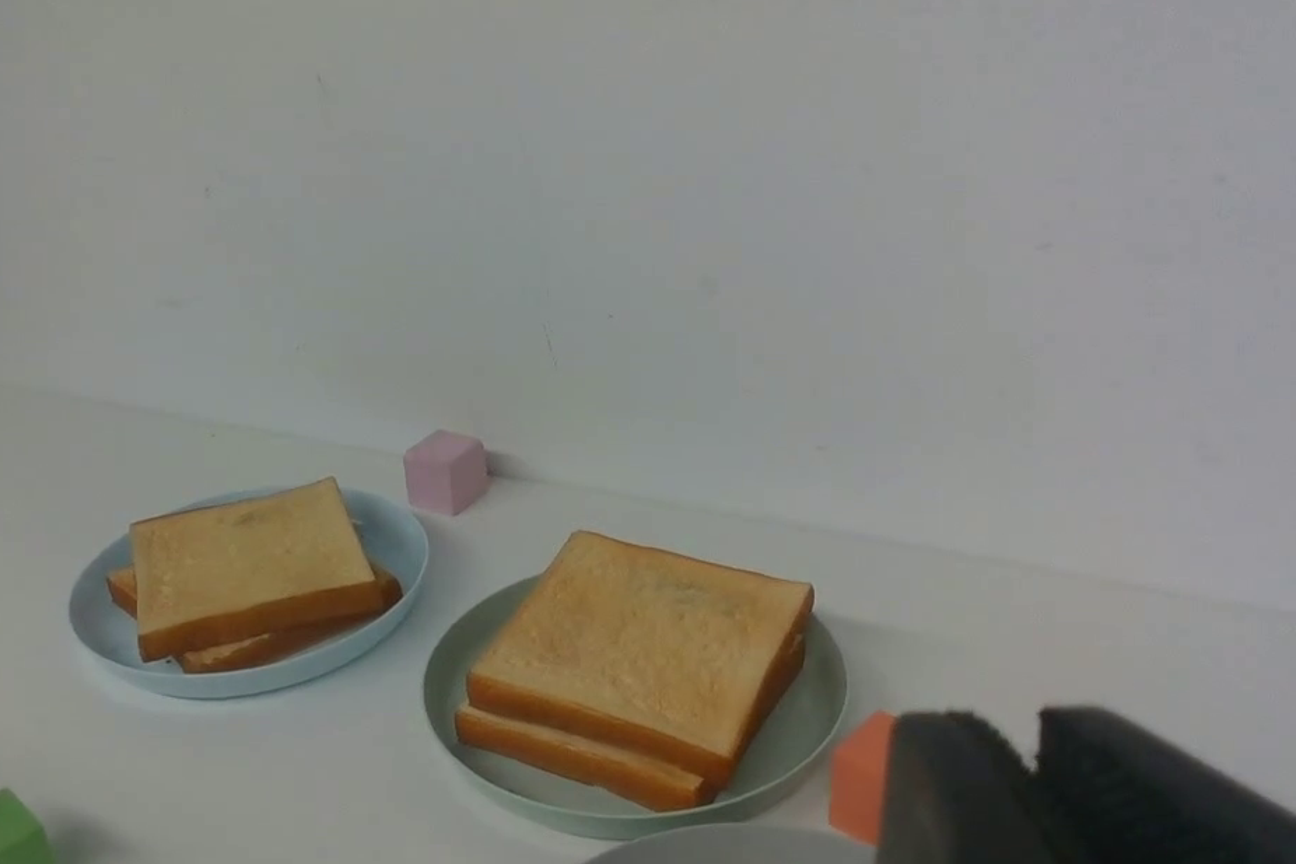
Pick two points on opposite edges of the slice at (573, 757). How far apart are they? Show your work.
True size ≈ 11.4 cm
Endpoints: (455, 718), (707, 802)
Size in pixels = √((707 - 455)² + (802 - 718)²) = 266 px
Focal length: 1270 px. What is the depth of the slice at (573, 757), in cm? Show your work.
Depth = focal length · true size / size in pixels = 1270 · 11.4 / 266 = 54.4 cm
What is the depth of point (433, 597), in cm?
67.3
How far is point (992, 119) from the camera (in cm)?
56.0
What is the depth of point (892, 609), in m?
0.623
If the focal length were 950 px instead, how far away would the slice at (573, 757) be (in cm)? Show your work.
Depth = focal length · true size / size in pixels = 950 · 11.4 / 266 = 40.7 cm
